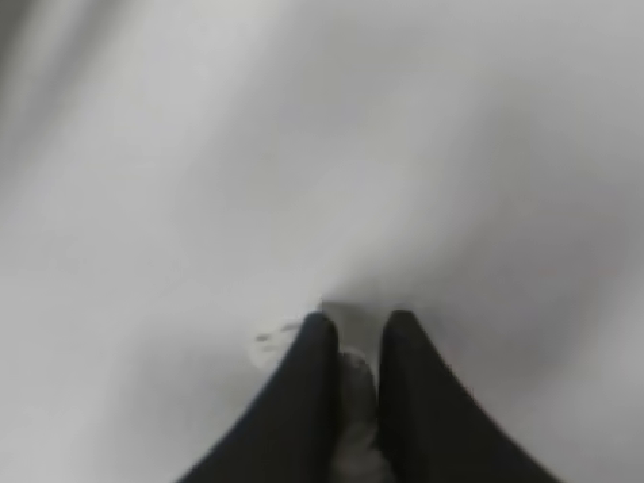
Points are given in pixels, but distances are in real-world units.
Measured point to point, the spot at pixel (301, 464) and the spot at pixel (96, 187) are 8.3 cm apart.
The direct distance between the spot at pixel (470, 150) and the spot at pixel (184, 352) works out to 7.8 cm.
Comparing how far the spot at pixel (26, 422) and the spot at pixel (301, 464) are from the camera, the farther is the spot at pixel (26, 422).
The picture puts the spot at pixel (184, 352) at a depth of 15.2 cm.
distance from the spot at pixel (19, 223) to the spot at pixel (130, 73) is roughly 4.4 cm
Measured from the camera, the farther of the spot at pixel (19, 223) and the spot at pixel (470, 150) is the spot at pixel (19, 223).
Looking through the camera, the spot at pixel (130, 73) is about 12.5 cm away.
Measured from the camera, the spot at pixel (96, 187) is 13.7 cm away.
